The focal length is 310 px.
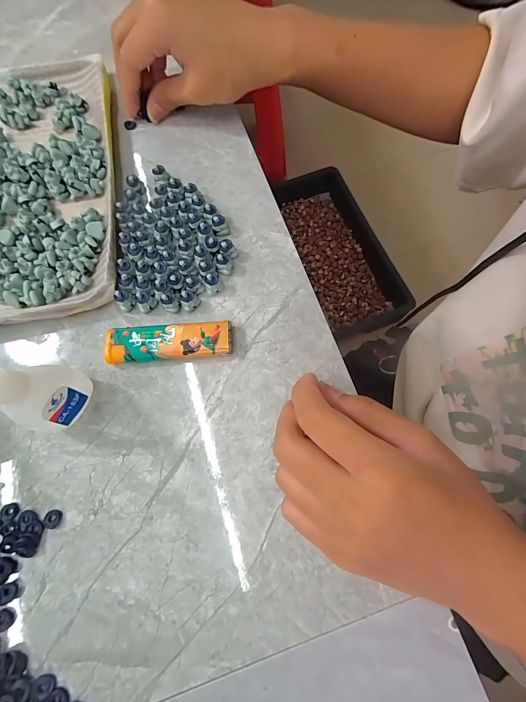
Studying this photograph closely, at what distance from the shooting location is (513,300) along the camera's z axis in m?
0.21

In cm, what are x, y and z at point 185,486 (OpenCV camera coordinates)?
(-4.4, 7.7, 17.6)

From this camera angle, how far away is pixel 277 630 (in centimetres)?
15.5

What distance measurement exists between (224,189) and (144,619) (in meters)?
0.28

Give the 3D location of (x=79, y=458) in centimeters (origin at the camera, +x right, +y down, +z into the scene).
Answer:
(-10.8, 6.3, 18.2)

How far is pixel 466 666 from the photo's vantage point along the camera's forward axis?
0.15m

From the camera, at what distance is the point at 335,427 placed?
0.433 feet

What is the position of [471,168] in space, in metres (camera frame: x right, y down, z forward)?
(0.180, -0.157, 0.261)

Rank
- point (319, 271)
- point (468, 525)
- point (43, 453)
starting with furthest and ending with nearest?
point (319, 271), point (43, 453), point (468, 525)

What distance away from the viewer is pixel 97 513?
173 millimetres

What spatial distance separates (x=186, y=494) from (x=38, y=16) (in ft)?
1.56

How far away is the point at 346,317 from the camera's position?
1.01 meters

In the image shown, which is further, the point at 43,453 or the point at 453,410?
the point at 453,410

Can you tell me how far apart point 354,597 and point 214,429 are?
113 millimetres

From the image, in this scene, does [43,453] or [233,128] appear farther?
[233,128]

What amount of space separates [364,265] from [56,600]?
110.7 cm

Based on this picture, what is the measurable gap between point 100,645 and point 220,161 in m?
0.32

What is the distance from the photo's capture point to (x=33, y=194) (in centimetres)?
23.1

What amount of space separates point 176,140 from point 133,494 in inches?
10.65

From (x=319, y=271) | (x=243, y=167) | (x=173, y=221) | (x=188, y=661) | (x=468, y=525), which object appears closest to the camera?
(x=468, y=525)

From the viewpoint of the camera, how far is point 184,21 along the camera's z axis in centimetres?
19.8

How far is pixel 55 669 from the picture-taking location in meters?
0.15

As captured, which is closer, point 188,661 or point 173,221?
point 188,661
